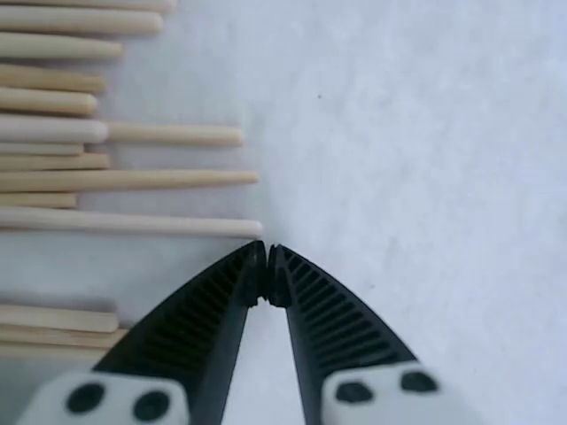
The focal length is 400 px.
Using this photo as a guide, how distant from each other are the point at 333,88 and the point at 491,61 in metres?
0.052

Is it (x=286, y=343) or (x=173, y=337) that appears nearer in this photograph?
(x=173, y=337)

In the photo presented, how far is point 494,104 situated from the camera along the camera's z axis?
0.435 feet

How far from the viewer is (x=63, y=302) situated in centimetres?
12.6

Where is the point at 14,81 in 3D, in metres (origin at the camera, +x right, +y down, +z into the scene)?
(-0.071, -0.034, 0.108)

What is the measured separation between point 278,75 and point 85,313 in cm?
9.4

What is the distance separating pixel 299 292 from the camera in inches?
4.16

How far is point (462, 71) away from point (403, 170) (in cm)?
3.6

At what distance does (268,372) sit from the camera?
140mm

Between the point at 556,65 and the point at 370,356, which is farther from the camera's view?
the point at 556,65

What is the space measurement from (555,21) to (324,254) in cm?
10.6

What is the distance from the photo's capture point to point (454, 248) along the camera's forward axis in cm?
14.0

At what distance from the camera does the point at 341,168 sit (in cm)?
13.0

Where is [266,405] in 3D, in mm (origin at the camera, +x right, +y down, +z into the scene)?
(-5, 70, 143)

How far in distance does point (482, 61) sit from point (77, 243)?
0.139m

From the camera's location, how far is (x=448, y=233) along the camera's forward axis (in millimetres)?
139

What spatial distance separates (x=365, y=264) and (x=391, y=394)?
0.068 meters

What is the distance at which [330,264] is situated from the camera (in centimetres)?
13.6

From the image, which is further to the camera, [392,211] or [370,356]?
[392,211]

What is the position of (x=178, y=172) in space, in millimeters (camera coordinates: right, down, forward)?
(-30, -11, 120)

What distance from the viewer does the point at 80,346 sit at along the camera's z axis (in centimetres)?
12.7
